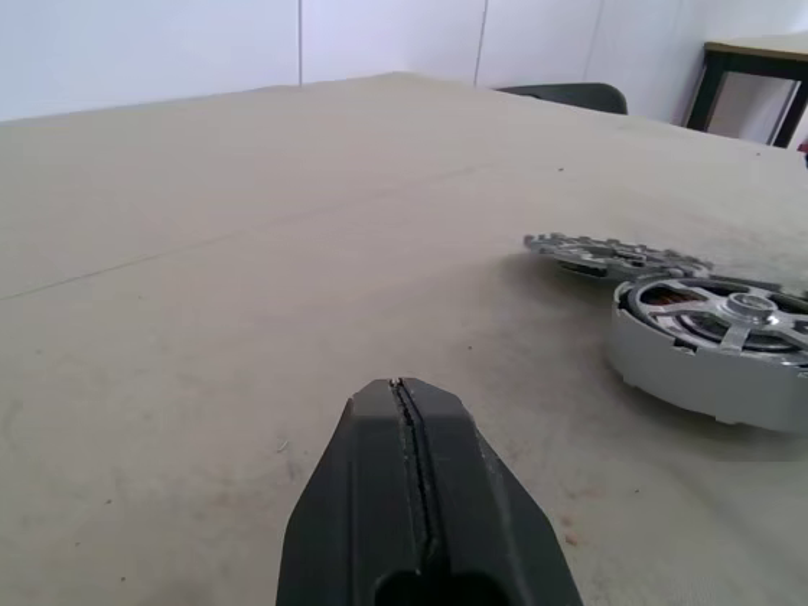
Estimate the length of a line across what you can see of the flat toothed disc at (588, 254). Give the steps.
Real span ~ 8.9 cm
Opposite edges: (524, 243), (702, 276)
Span in the image = sqrt((702 - 524)**2 + (276 - 243)**2) = 181 px
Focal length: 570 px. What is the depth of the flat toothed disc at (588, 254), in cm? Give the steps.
Depth = focal length * real span / span in the image = 570 * 8.9 / 181 = 28.0 cm
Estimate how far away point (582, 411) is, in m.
0.200
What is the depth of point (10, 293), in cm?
27.4
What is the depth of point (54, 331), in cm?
24.7
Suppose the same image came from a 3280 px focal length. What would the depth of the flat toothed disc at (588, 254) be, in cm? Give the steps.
Depth = focal length * real span / span in the image = 3280 * 8.9 / 181 = 161.3 cm
